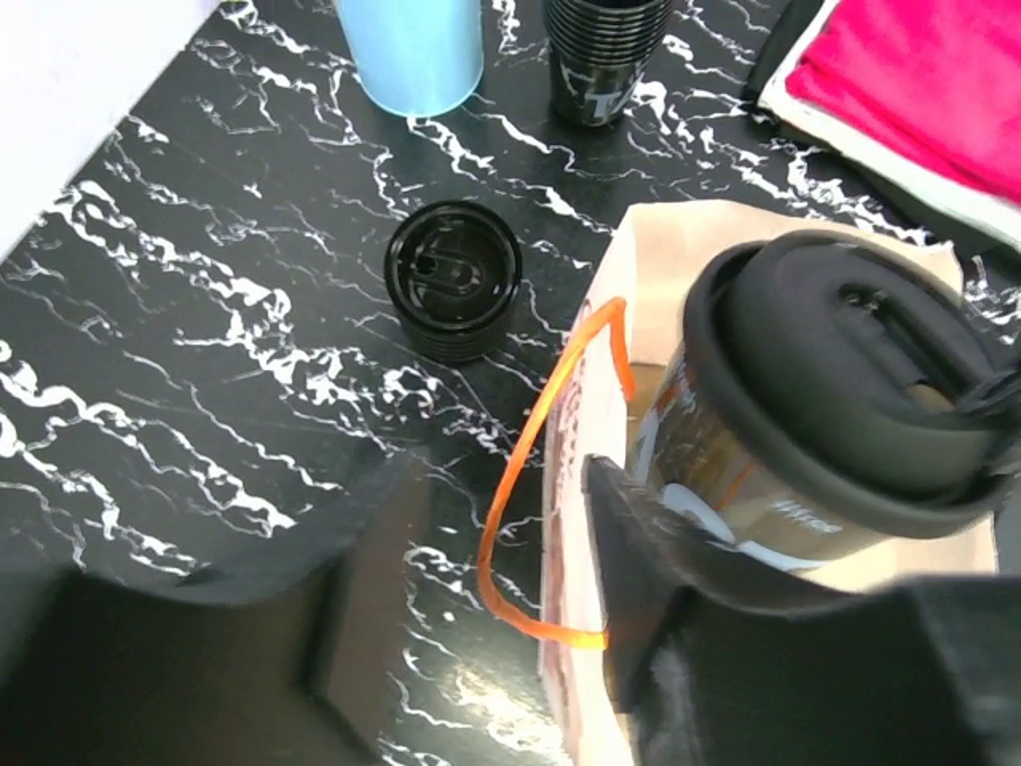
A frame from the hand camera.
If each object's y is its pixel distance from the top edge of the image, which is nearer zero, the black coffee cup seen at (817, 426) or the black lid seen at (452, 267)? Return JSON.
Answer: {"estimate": "the black lid"}
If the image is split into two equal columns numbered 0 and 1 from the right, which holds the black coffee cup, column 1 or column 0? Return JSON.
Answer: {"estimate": "column 0"}
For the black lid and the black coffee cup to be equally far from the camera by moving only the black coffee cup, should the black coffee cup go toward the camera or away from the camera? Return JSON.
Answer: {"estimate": "away from the camera"}
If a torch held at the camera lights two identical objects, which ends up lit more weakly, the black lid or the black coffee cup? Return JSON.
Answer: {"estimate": "the black lid"}
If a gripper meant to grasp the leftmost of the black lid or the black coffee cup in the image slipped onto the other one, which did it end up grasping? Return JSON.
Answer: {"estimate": "the black coffee cup"}
